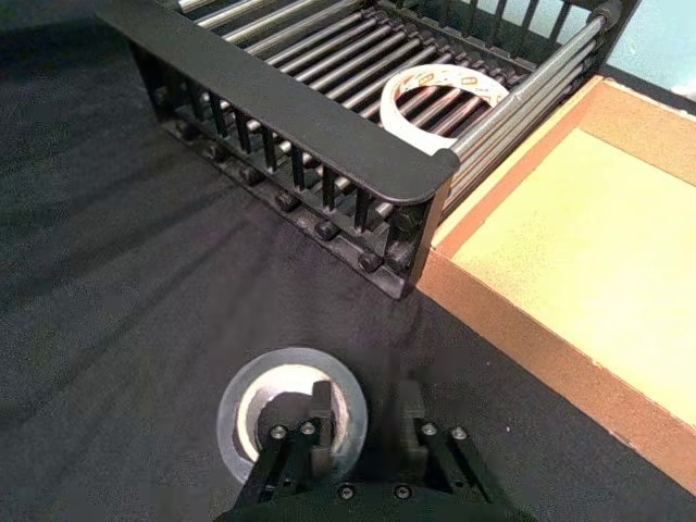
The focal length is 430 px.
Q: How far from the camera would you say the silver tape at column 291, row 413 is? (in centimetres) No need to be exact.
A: Depth: 19 centimetres.
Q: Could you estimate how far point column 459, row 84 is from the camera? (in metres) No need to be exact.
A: Maybe 0.32 metres.
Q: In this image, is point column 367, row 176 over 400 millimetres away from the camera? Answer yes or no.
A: no
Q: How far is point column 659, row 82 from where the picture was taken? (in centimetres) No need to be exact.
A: I'd estimate 36 centimetres.
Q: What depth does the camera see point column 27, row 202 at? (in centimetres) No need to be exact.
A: 26 centimetres or so.
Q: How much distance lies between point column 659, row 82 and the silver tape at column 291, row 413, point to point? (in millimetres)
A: About 404 millimetres.
